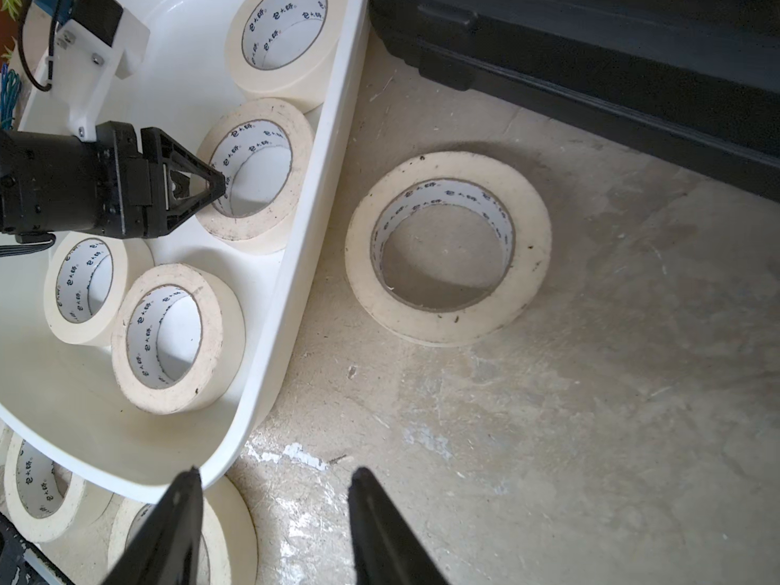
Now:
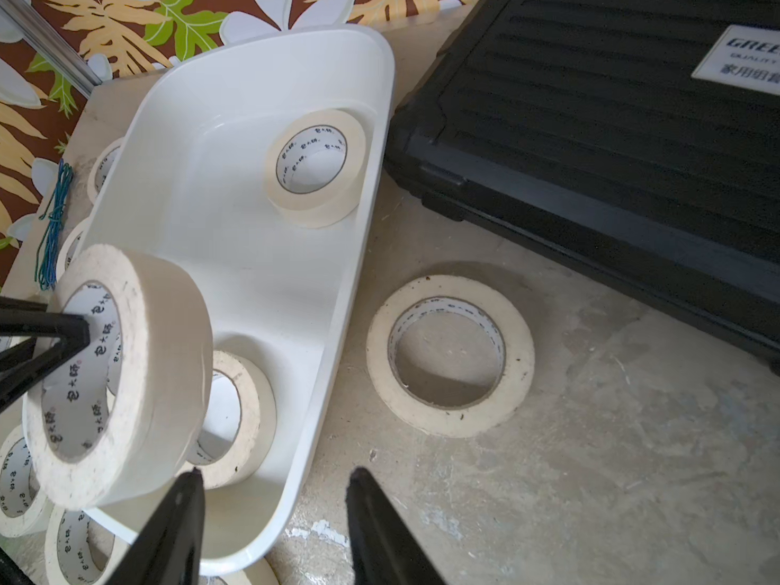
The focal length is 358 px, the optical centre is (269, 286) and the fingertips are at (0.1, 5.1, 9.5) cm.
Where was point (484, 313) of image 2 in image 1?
[491, 194]
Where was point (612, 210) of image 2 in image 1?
[678, 26]
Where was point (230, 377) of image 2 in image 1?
[190, 291]
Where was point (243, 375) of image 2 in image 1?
[204, 289]
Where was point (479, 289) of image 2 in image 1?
[486, 165]
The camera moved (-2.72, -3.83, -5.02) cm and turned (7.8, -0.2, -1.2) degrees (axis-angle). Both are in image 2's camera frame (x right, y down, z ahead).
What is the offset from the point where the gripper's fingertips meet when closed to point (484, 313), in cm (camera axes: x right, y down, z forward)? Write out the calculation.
Match in image 1: (491, 194)
Lens distortion: small, but non-square pixels can throw off triangulation
Depth ≈ 26.9 cm
Right of the camera = (x - centre x) · depth / focal length = (484 - 269) · 26.9 / 358 = 16.2 cm
Down from the camera = (y - centre y) · depth / focal length = (313 - 286) · 26.9 / 358 = 2.0 cm
From the fingertips = (right, down, depth) - fingertips = (16.2, 2.0, 26.9) - (0.1, 5.1, 9.5) = (16.1, -3.1, 17.4) cm
Between the fingers? no
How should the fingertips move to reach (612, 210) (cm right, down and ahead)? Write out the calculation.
Match in image 1: (678, 26)
Lens distortion: small
Without the rotation = (678, 26) rotated by (-7.8, 0.2, 1.2) degrees = (652, 101)
Disparity in y = 101 - 210 = -109 px
Pixels from centre = 101 - 286 = -185 px
Depth = (focal length · move down - pixels from centre · move ahead) / disparity = (358 · (-3.83) - (-185) · (-5.02)) / (-109) = (-1371.14 - 928.7) / (-109) = -2299.84 / (-109) = 21.1 cm
Right of the camera ≈ 20.3 cm
Down from the camera ≈ -4.2 cm
From the fingertips = (right, down, depth) - fingertips = (20.3, -4.2, 21.1) - (0.1, 5.1, 9.5) = (20.2, -9.3, 11.6) cm
Between the fingers? no
